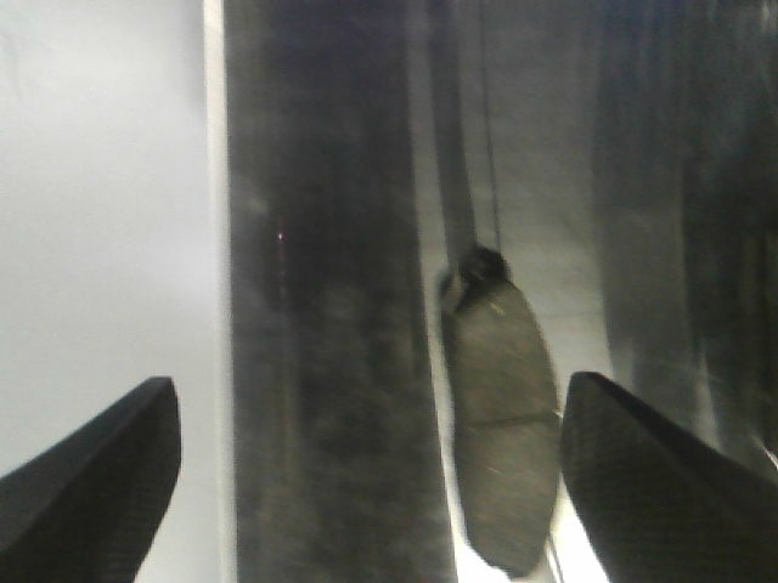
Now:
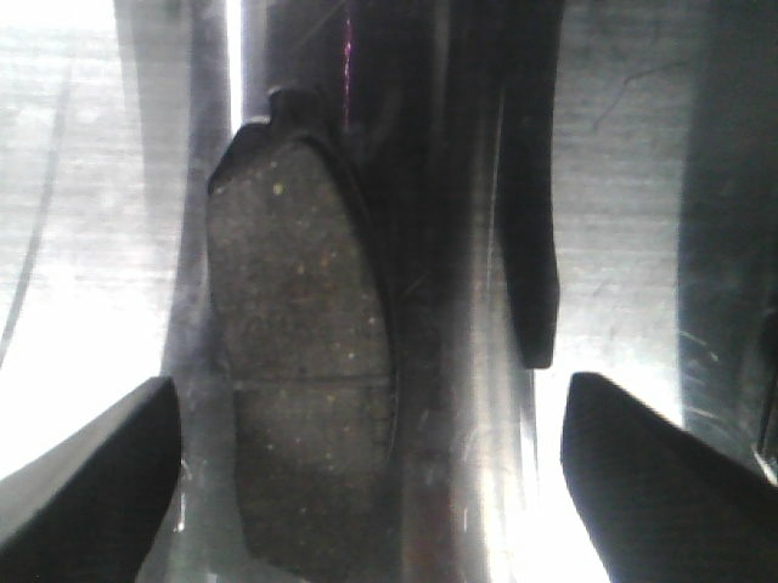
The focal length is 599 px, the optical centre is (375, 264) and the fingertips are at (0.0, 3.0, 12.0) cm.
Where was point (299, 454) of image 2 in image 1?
[510, 473]
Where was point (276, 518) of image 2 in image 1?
[497, 523]
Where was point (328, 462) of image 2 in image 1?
[528, 476]
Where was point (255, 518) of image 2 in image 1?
[484, 525]
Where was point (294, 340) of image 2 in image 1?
[506, 396]
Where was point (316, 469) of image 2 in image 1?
[521, 482]
